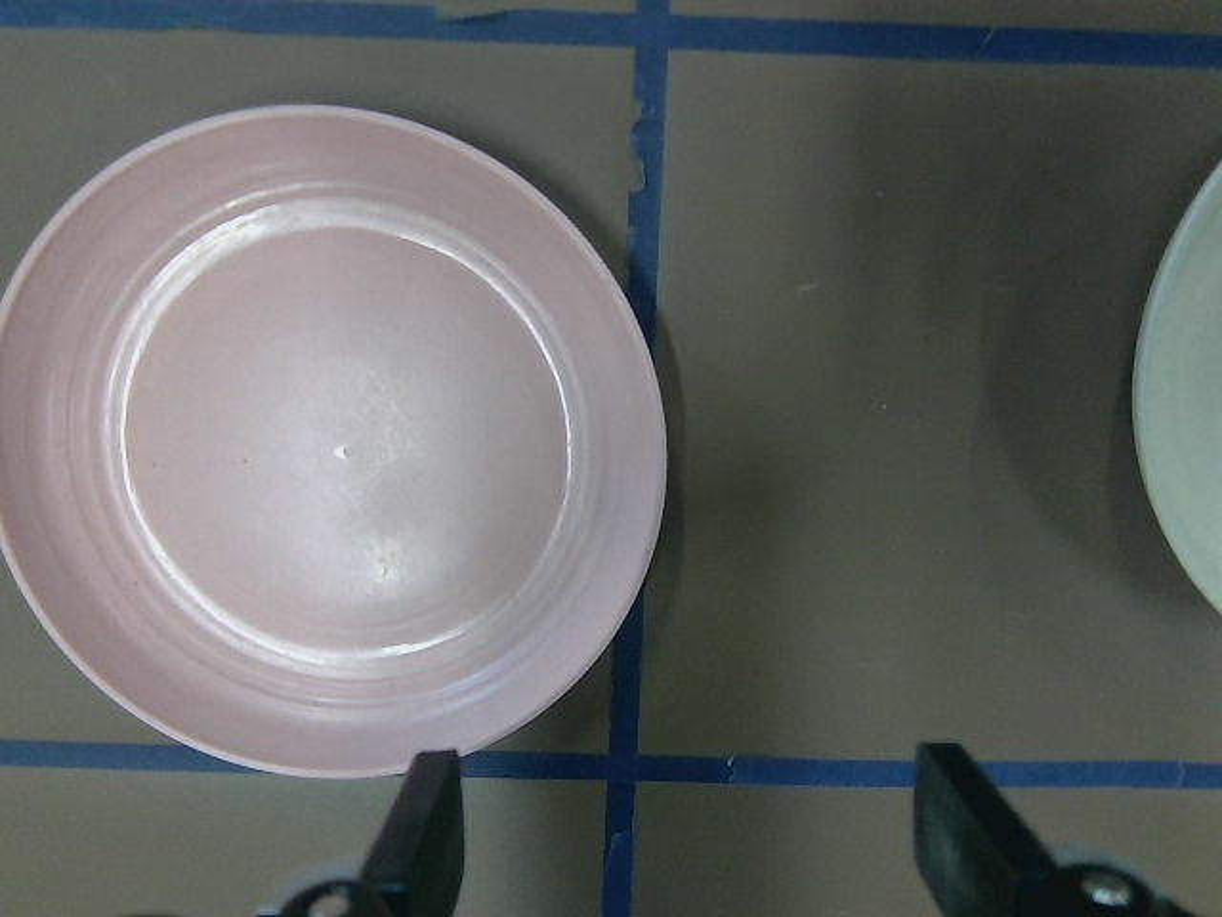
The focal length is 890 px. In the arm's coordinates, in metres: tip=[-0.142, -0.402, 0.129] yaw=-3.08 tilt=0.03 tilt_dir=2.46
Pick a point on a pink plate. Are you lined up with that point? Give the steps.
Pink plate: pixel (333, 447)
Spot straight below the gripper: (646, 577)
Error right in the image ≈ -0.100 m
Error up in the image ≈ 0.047 m
Image right, in the arm's axes = (cos(yaw), sin(yaw)) = (cos(-3.08), sin(-3.08)) = (-0.998, -0.062)
Image up, in the arm's axes = (-sin(yaw), cos(yaw)) = (0.062, -0.998)
Move = error right × image right + error up × image up = -0.100 × (-0.998, -0.062) + 0.047 × (0.062, -0.998) = (0.103, -0.041) m
Goal = tip + move = (-0.142, -0.402) + (0.103, -0.041) = (-0.039, -0.443) m
Distance to move = √(0.103² + (-0.041)²) = 0.111 m
Lined up (within 0.02 m)? 0.111 ≥ 0.02, so no
